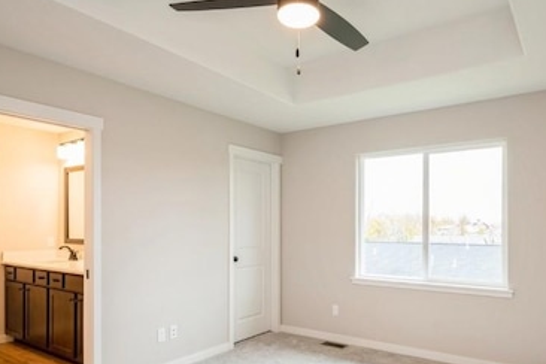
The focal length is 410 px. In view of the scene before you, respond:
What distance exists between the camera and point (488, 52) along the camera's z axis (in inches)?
111

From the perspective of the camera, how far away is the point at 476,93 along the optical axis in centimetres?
346

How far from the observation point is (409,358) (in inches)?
146

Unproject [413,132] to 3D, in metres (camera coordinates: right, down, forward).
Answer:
(1.43, -0.49, 4.08)

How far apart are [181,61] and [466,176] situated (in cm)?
269

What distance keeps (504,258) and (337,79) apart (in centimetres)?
217

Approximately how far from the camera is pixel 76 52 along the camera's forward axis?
297cm

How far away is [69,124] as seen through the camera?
3.19 meters

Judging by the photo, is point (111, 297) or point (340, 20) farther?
point (111, 297)

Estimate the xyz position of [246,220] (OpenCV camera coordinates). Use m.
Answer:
(-0.27, 0.45, 4.72)

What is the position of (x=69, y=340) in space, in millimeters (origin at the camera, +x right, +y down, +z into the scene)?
(-1836, 1469, 3823)

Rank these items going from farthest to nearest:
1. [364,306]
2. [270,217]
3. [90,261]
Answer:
[270,217]
[364,306]
[90,261]

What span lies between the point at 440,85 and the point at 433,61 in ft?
0.93

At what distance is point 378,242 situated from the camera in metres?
4.32

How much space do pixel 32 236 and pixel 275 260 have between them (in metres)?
2.88

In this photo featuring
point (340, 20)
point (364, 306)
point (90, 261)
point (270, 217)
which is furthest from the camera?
point (270, 217)

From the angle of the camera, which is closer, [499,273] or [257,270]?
[499,273]

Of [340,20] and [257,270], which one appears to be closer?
[340,20]

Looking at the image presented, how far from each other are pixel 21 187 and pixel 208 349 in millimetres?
2970

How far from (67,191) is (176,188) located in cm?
212

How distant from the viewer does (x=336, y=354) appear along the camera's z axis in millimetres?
3916

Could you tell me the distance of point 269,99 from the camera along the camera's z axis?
148 inches

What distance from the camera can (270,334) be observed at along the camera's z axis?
4.69 meters
